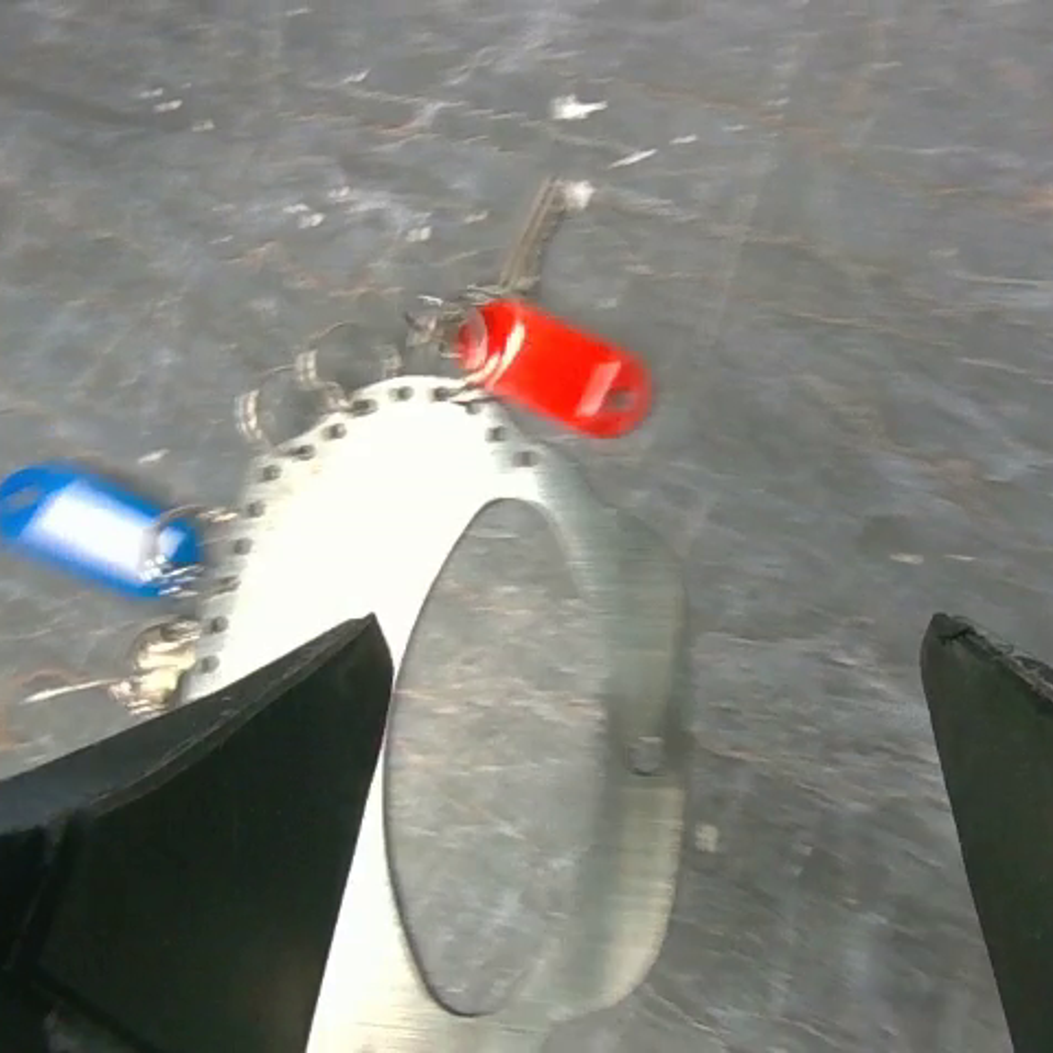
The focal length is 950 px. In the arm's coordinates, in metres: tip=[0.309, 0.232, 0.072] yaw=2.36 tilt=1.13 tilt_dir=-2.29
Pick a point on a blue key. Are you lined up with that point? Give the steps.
Blue key: at (64, 516)
Going straight down, the gripper lands at: (697, 672)
Error right in the image ≈ -0.150 m
Error up in the image ≈ 0.037 m
Image right, in the arm's axes = (cos(yaw), sin(yaw)) = (cos(2.36), sin(2.36)) = (-0.710, 0.704)
Image up, in the arm's axes = (-sin(yaw), cos(yaw)) = (-0.704, -0.710)
Move = error right * image right + error up * image up = -0.150 * (-0.710, 0.704) + 0.037 * (-0.704, -0.710) = (0.080, -0.132) m
New position = tip + move = (0.309, 0.232) + (0.080, -0.132) = (0.389, 0.100) m
Length of the move = sqrt(0.080^2 + (-0.132)^2) = 0.154 m
Lined up (within 0.02 m)? 0.154 >= 0.02, so no
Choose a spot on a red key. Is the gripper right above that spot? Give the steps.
Red key: at (536, 360)
Going straight down, the gripper lands at: (697, 672)
Error right in the image ≈ -0.038 m
Error up in the image ≈ 0.075 m
Image right, in the arm's axes = (cos(yaw), sin(yaw)) = (cos(2.36), sin(2.36)) = (-0.710, 0.704)
Image up, in the arm's axes = (-sin(yaw), cos(yaw)) = (-0.704, -0.710)
Move = error right * image right + error up * image up = -0.038 * (-0.710, 0.704) + 0.075 * (-0.704, -0.710) = (-0.026, -0.080) m
New position = tip + move = (0.309, 0.232) + (-0.026, -0.080) = (0.283, 0.152) m
Length of the move = sqrt((-0.026)^2 + (-0.080)^2) = 0.084 m
Lined up (within 0.02 m)? 0.084 >= 0.02, so no
